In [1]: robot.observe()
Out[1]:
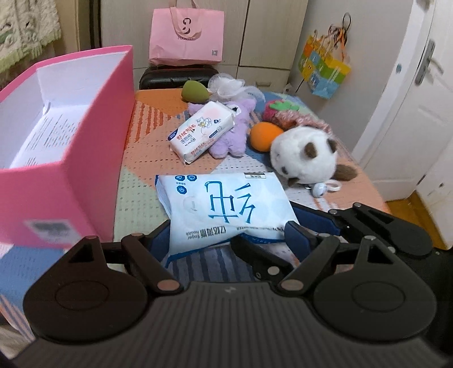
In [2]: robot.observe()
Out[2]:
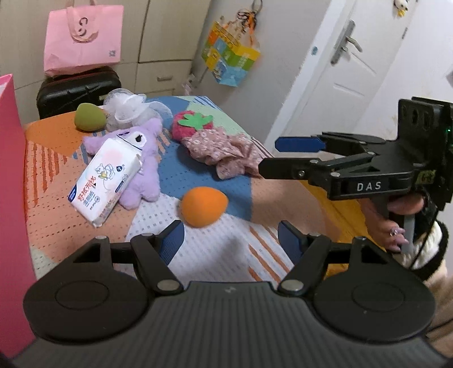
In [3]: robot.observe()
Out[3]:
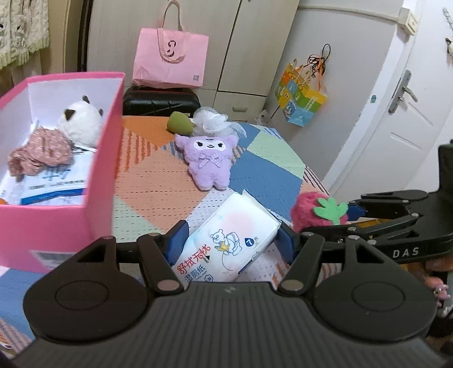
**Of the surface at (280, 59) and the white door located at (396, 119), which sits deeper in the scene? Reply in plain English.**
the surface at (280, 59)

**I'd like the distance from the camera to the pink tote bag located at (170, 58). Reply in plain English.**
It's roughly 78.4 cm from the lens.

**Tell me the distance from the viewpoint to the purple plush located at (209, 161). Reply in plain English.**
Approximately 29.7 cm.

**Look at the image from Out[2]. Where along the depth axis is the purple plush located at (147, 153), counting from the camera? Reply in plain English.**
I'd estimate 22.2 cm.

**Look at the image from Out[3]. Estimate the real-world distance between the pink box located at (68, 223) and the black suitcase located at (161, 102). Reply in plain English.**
The distance is about 81.0 cm.

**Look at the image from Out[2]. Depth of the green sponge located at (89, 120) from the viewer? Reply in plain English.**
24.3 cm or so.

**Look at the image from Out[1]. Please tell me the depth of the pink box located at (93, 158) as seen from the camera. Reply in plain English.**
Roughly 14.0 cm.

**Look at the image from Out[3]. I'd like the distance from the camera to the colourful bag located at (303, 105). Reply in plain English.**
The colourful bag located at (303, 105) sits about 84.8 cm away.

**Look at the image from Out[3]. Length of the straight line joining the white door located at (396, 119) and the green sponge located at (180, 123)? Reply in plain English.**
I'd say 95.9 cm.

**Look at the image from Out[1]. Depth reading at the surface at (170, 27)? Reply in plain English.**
Roughly 70.5 cm.

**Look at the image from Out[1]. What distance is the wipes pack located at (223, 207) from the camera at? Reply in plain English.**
It's 15.0 cm away.

